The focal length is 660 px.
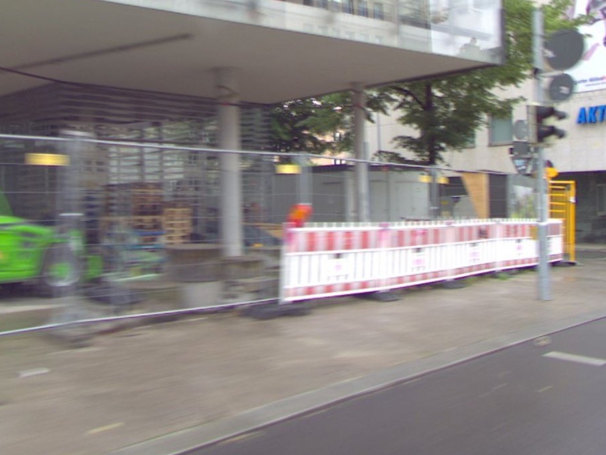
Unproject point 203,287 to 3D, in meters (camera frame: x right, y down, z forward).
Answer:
(-1.26, 0.72, 8.30)

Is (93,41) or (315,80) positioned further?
(315,80)

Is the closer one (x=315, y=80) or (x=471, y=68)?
(x=315, y=80)

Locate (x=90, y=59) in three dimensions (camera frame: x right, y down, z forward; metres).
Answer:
(-4.52, -3.46, 13.57)

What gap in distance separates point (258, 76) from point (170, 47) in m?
4.35

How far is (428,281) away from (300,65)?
21.2 feet

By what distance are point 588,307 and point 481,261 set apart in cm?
333

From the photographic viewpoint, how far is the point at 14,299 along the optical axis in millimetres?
8908

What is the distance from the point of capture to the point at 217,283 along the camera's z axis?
330 inches

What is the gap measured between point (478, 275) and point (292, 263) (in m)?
5.21

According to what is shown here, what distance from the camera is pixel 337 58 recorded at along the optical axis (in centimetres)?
1522

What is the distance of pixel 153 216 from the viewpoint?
1536 centimetres

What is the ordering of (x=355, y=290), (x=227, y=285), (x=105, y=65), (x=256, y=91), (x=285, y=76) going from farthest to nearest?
(x=256, y=91) → (x=285, y=76) → (x=105, y=65) → (x=355, y=290) → (x=227, y=285)

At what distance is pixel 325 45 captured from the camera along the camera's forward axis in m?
13.7

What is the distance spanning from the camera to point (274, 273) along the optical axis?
901 centimetres

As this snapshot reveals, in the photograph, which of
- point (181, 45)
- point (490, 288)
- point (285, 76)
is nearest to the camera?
point (490, 288)

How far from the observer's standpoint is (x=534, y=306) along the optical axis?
9672 millimetres

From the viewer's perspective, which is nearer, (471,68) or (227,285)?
(227,285)

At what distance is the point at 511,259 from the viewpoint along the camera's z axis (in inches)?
557

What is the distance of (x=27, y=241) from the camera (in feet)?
29.3

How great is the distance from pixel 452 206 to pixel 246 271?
19.4 m

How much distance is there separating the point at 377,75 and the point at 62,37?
908 centimetres

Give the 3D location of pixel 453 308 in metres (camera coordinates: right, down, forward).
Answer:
(2.50, 1.31, 12.04)
